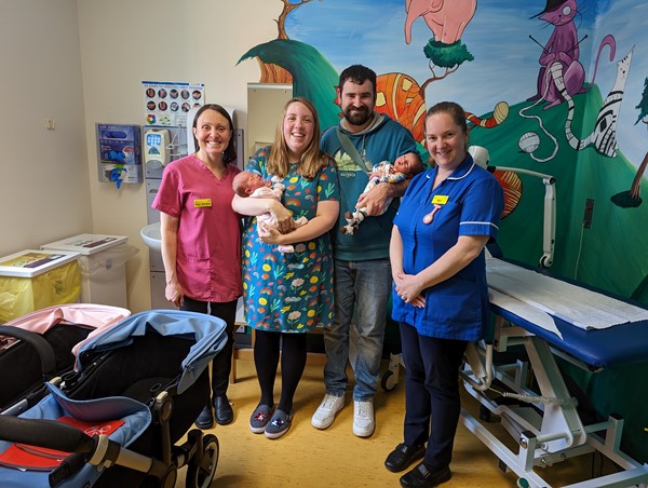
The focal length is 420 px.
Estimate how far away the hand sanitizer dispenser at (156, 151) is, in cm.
271.3
